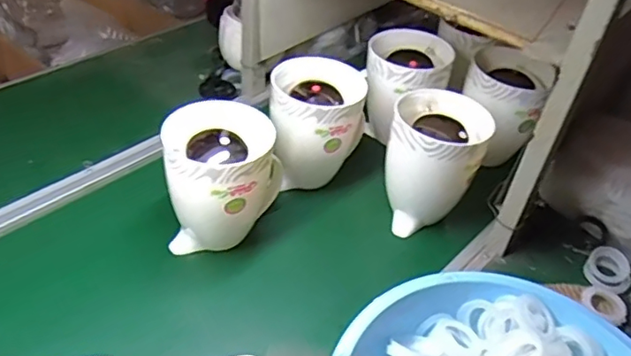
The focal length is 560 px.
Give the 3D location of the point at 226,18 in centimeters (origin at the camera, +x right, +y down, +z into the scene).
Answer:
(-18.4, -33.1, 117.2)

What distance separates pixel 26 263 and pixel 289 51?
0.730 meters

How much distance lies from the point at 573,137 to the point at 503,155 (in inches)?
6.62

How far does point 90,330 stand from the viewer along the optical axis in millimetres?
799

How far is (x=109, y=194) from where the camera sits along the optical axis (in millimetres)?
845

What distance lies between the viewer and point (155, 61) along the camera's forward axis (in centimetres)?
122.5

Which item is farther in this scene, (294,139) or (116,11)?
(116,11)

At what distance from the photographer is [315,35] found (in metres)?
1.286

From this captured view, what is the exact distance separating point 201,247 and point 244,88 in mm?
441

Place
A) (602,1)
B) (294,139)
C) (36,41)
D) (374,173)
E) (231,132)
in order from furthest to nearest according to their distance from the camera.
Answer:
(36,41) > (374,173) > (294,139) > (231,132) > (602,1)

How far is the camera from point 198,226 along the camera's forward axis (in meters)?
0.817

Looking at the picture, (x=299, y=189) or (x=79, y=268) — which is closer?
(x=79, y=268)

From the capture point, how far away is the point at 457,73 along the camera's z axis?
1123 mm

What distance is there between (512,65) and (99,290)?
0.788 metres

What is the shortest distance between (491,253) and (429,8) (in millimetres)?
391

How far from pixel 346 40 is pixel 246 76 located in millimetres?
286

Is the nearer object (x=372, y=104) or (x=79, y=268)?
(x=79, y=268)

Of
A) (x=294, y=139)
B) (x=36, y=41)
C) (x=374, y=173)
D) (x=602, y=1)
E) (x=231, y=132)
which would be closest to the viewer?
(x=602, y=1)

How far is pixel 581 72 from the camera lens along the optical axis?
680 millimetres

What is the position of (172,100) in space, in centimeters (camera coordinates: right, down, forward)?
(-30.2, -16.4, 119.6)

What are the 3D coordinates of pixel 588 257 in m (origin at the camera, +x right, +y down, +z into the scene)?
(0.441, 0.128, 0.913)

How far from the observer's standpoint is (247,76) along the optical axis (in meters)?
1.164

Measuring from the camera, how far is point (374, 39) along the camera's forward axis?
40.67 inches
